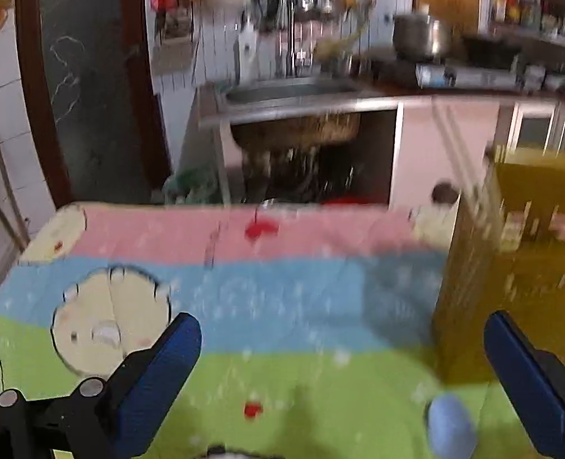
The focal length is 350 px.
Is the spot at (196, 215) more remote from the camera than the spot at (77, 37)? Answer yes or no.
No

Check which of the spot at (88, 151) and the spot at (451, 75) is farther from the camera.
spot at (88, 151)

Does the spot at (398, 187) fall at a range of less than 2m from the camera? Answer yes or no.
Yes

